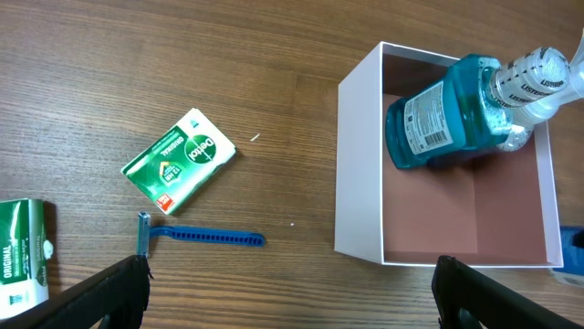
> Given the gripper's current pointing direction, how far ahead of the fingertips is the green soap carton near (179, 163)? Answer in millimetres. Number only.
166
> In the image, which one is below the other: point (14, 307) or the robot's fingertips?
Point (14, 307)
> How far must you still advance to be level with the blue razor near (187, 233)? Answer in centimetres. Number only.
15
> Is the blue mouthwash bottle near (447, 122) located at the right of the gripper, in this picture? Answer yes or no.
Yes
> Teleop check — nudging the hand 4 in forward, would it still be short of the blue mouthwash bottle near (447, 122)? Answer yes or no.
Yes
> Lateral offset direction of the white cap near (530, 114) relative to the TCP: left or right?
right
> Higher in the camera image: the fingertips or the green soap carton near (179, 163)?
The green soap carton near (179, 163)
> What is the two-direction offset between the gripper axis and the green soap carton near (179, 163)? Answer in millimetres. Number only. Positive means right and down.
(-100, 42)
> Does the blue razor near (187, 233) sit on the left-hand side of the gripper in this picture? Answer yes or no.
Yes
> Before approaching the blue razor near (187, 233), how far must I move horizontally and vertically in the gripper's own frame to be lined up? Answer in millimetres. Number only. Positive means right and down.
(-97, 106)
